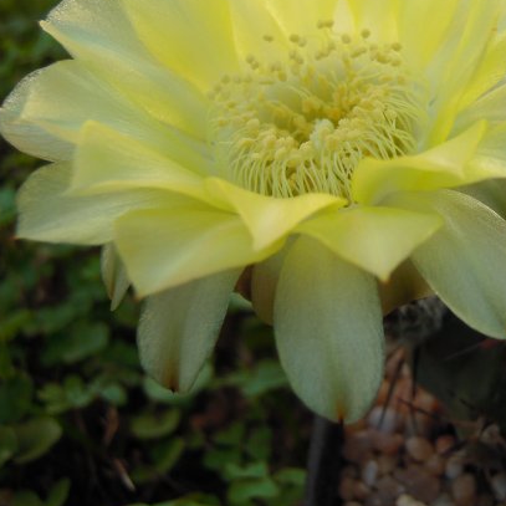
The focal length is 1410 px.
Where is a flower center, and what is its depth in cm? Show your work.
Position in the image: (313, 113)
Endpoints: (211, 143), (413, 83)
Span in the image = sqrt((413 - 211)**2 + (143 - 83)**2) = 211 px
Real span ~ 2.6 cm
Distance = focal length * real span / span in the image = 1410 * 2.6 / 211 = 17.4 cm
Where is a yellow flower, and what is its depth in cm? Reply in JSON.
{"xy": [307, 127], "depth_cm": 17.8}
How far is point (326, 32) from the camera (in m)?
0.179
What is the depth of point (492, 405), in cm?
18.4
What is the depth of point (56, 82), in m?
0.162
